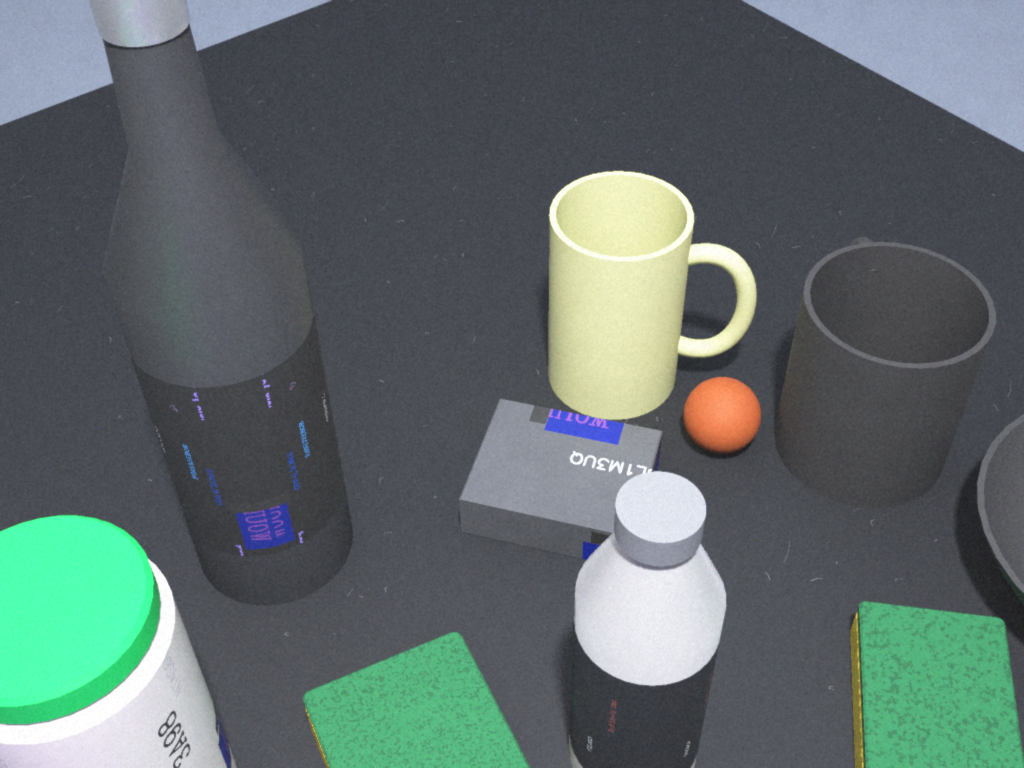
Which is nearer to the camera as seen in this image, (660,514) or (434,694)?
(660,514)

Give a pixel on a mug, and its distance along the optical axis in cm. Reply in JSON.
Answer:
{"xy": [627, 297], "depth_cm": 59.7}

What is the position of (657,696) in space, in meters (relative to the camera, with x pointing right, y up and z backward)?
(0.053, -0.113, -0.442)

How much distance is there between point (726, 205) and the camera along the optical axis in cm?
78.9

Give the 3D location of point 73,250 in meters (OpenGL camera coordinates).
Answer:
(-0.275, 0.084, -0.767)

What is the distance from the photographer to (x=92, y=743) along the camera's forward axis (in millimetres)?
400

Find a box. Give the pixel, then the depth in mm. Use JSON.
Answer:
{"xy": [553, 477], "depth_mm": 598}

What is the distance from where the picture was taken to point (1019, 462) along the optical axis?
0.60 m

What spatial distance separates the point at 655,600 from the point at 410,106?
54.7 centimetres

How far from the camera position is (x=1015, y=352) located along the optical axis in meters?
0.69

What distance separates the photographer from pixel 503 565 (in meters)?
0.59

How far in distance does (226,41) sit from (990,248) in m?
0.57

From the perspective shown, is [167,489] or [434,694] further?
[167,489]

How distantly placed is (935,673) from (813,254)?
1.009 feet

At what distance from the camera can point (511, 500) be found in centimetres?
58.9

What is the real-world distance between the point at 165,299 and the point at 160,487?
0.699ft

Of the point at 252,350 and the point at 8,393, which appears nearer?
the point at 252,350

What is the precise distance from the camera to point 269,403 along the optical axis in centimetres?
49.0

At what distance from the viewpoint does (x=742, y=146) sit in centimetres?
83.3
